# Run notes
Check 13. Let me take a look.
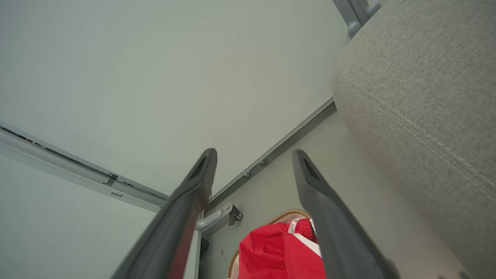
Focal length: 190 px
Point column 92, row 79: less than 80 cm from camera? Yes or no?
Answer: Yes
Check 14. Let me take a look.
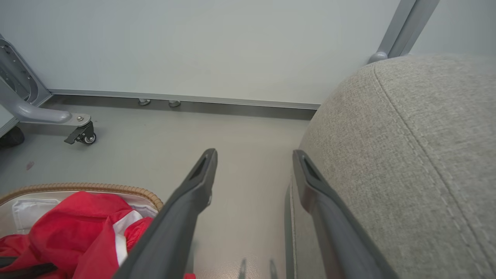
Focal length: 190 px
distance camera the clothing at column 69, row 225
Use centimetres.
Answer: Approximately 23.7 cm
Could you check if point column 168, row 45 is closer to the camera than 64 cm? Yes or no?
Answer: Yes
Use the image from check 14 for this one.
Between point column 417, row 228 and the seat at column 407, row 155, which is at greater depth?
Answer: The seat at column 407, row 155
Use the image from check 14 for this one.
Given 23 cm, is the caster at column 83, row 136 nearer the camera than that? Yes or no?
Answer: No
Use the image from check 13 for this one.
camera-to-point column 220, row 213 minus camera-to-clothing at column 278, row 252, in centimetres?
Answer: Approximately 35.4 cm
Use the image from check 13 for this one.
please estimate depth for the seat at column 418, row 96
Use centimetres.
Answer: Approximately 18.8 cm
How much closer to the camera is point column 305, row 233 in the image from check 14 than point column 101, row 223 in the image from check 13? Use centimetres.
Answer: 38.0 cm
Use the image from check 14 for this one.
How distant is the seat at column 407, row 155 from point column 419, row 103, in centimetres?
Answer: Approximately 4.7 cm
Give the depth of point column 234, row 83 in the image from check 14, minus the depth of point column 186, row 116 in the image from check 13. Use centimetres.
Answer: -13.7 cm
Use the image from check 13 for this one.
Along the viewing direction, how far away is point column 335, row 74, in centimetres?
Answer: Approximately 34.3 cm
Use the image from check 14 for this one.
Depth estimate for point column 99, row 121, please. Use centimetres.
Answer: Approximately 58.7 cm
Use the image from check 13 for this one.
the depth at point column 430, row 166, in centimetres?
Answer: Approximately 17.4 cm
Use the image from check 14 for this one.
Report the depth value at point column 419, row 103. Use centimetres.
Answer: Approximately 13.7 cm
